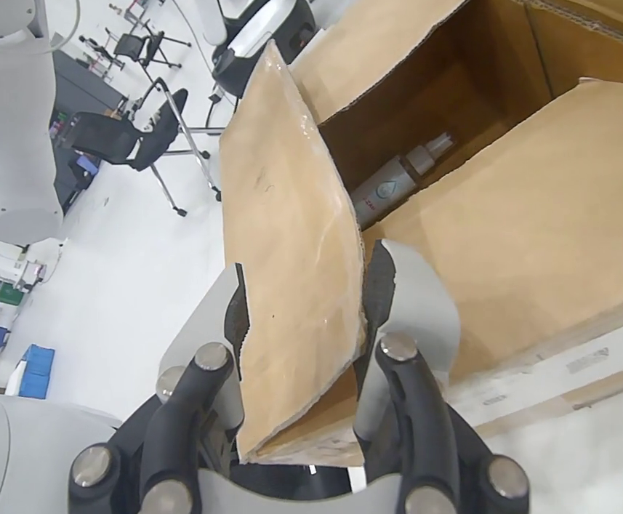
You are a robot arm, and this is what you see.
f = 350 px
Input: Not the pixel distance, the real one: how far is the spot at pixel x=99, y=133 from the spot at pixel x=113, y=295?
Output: Roughly 140.8 cm
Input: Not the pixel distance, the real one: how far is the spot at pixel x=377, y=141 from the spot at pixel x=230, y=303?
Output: Roughly 34.4 cm
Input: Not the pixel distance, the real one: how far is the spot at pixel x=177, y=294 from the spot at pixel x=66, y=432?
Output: Roughly 159.8 cm
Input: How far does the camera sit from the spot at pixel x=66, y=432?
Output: Roughly 44.7 cm
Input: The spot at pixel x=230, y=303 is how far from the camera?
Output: Roughly 10.5 cm
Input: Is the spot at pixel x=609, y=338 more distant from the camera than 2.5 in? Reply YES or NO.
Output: YES
